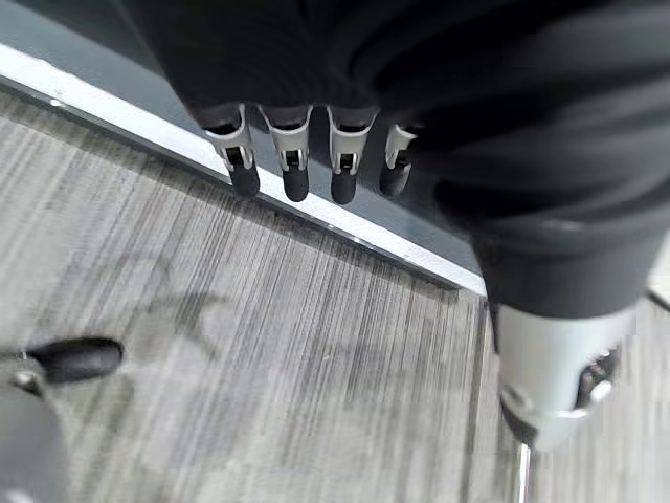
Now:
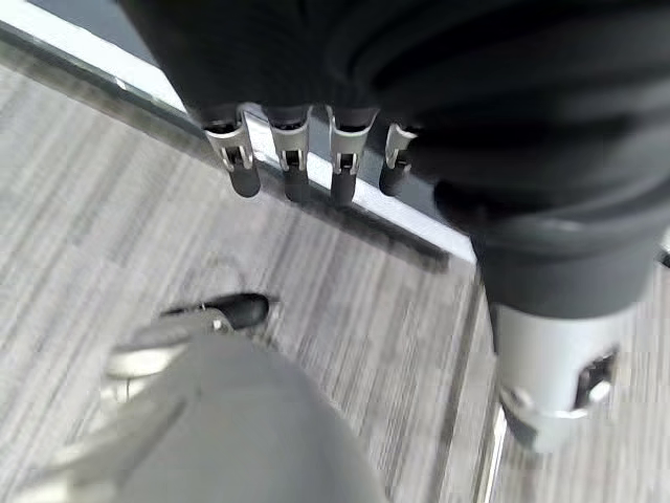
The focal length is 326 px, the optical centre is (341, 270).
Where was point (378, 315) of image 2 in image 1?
[407, 347]
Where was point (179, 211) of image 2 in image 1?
[235, 267]
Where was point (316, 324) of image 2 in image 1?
[359, 360]
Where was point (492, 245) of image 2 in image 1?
on the gripper
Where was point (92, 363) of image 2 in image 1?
[172, 421]
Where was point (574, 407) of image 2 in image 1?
on the gripper
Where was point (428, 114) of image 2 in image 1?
on the gripper
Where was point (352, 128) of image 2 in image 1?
on the gripper
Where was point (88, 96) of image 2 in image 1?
[142, 163]
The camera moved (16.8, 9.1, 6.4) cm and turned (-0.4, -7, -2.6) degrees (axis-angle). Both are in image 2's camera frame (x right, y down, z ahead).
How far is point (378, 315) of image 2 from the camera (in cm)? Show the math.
Same point in image 1: (407, 347)
Lens distortion: small
Corrected for the turn = (407, 347) rotated by (0.4, 7, 2.6) degrees = (446, 351)
Parallax in x = 446 - 378 = 68 px
Pixels from centre = 446 - 341 = 105 px
Depth = (focal length * move right - pixels from centre * move ahead) / parallax = (326 * 16.8 - 105 * 6.4) / 68 = (5476.8 - 672) / 68 = 4804.8 / 68 = 70.7 cm
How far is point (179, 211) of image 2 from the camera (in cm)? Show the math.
Same point in image 1: (235, 267)
Lens distortion: small
Corrected for the turn = (235, 267) rotated by (0.4, 7, 2.6) degrees = (278, 261)
Parallax in x = 278 - 179 = 99 px
Pixels from centre = 278 - 341 = -63 px
Depth = (focal length * move right - pixels from centre * move ahead) / parallax = (326 * 16.8 - (-63) * 6.4) / 99 = (5476.8 - (-403.2)) / 99 = 5880 / 99 = 59.4 cm
